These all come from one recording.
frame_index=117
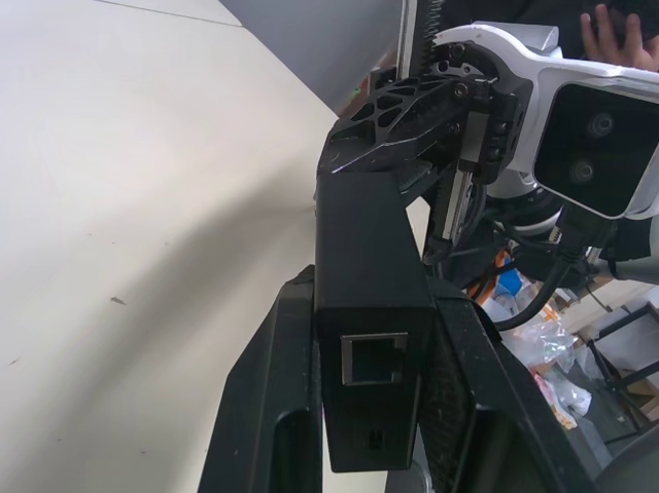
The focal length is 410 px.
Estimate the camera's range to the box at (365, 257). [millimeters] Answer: about 75mm
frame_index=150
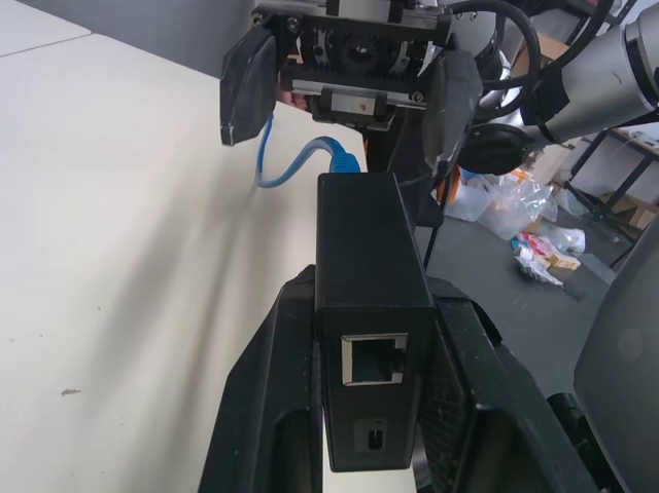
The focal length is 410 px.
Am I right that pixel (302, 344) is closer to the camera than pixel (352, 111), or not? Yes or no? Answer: yes
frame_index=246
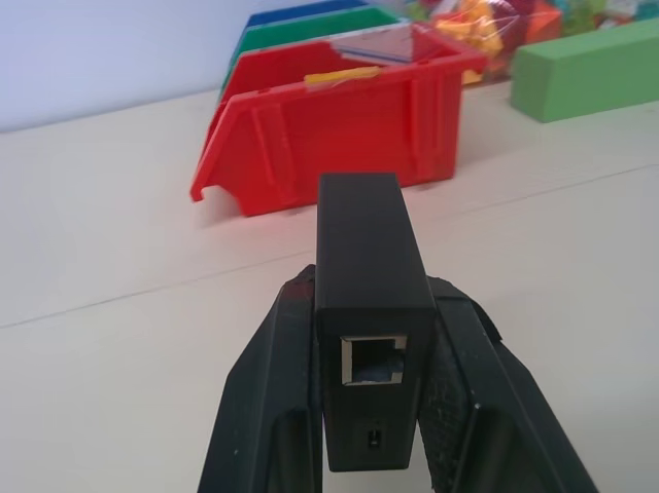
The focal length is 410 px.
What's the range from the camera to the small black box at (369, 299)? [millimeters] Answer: about 65mm
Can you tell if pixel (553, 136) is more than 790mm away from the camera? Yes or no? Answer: no
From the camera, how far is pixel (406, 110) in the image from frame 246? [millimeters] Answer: about 245mm
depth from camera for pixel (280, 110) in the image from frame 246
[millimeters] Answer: about 231mm
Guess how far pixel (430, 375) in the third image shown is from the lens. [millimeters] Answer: about 70mm
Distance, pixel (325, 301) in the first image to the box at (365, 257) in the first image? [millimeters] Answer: about 13mm
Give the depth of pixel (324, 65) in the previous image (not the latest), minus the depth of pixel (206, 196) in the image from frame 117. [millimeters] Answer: -92mm
